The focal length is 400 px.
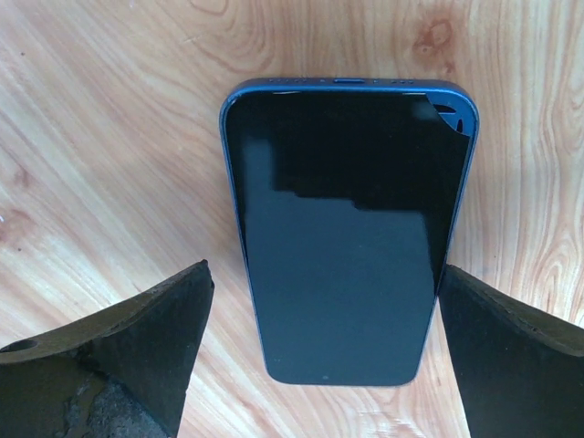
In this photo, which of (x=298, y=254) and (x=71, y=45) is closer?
(x=71, y=45)

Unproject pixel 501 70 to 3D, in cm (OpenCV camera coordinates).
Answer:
(5.5, -3.9, 9.8)

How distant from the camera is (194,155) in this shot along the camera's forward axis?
0.423 ft

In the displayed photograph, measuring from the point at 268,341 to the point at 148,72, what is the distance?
4.75 inches

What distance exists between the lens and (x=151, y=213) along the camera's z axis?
0.486 feet

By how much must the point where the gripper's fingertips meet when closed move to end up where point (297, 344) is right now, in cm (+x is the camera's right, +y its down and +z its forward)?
(-1.0, 3.8, 3.0)

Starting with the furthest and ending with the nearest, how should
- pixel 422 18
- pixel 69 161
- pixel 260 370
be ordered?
pixel 260 370 > pixel 69 161 > pixel 422 18

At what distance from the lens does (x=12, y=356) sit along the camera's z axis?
0.068m

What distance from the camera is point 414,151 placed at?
11.1 cm

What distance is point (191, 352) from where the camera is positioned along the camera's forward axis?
0.128 m

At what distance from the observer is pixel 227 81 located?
112 millimetres

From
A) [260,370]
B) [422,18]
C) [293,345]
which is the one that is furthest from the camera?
[260,370]

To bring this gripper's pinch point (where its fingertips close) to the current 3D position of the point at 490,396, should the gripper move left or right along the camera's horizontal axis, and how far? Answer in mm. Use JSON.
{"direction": "right", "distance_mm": 39}

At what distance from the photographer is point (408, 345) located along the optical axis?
0.169 metres

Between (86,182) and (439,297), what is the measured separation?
0.436ft

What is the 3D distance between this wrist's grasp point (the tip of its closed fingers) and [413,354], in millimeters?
64

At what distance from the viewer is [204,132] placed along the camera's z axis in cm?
12.3

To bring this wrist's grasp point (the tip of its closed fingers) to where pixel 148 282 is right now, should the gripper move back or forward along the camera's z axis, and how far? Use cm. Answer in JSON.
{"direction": "forward", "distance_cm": 2.6}

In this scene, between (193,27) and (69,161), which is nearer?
(193,27)

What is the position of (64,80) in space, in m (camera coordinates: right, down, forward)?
(-0.065, -0.040, 0.119)

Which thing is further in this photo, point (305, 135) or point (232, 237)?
point (232, 237)

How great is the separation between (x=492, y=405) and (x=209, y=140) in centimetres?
10.9

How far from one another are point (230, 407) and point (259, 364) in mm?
58

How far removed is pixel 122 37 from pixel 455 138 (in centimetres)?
9.3

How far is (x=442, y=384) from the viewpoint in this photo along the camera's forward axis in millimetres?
200

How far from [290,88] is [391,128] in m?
0.030

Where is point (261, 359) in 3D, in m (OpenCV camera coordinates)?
(-0.015, 0.072, 0.204)
